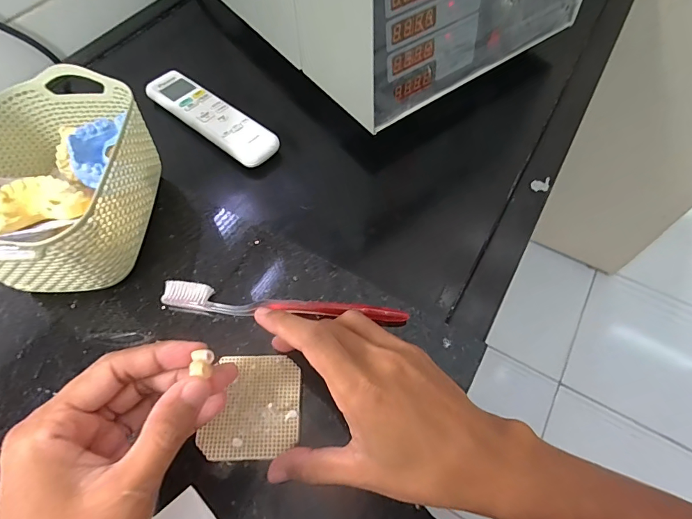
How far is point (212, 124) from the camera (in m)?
0.43
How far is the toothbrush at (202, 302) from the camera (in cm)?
30.8
